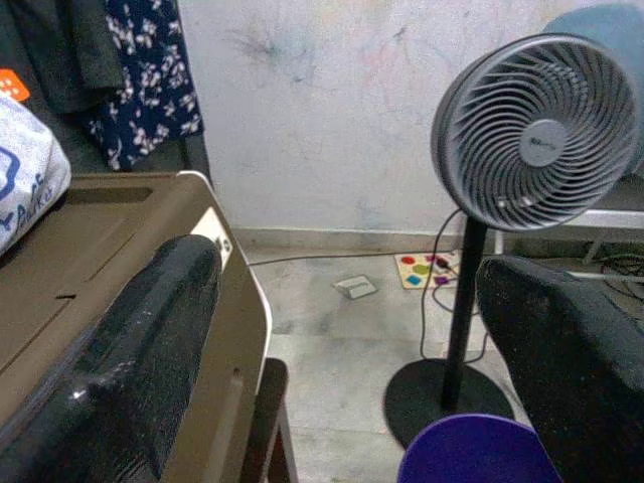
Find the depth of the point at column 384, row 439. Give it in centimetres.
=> 89.6
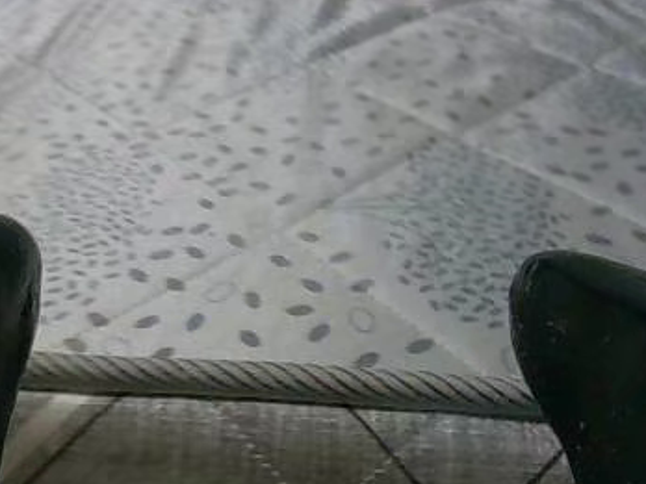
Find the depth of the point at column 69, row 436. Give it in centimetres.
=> 22.6
